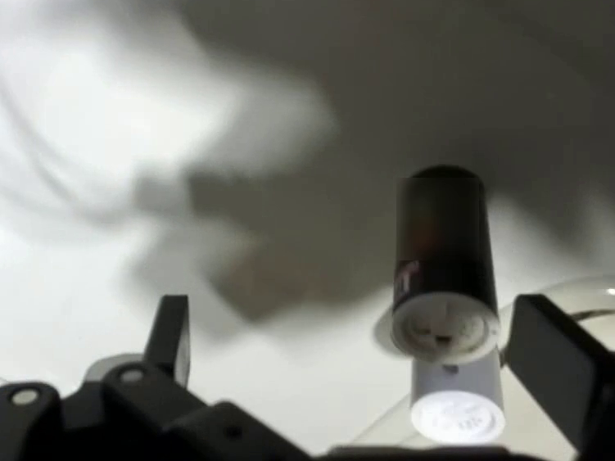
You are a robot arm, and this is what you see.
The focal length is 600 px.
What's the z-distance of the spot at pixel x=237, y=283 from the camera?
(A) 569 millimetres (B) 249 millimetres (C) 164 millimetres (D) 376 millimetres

(D) 376 millimetres

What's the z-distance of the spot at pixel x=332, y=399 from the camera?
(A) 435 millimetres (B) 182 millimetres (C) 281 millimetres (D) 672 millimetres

(A) 435 millimetres

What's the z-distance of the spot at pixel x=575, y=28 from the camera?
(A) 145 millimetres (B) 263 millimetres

(B) 263 millimetres

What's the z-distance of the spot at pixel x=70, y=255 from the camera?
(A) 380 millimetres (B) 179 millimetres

(A) 380 millimetres

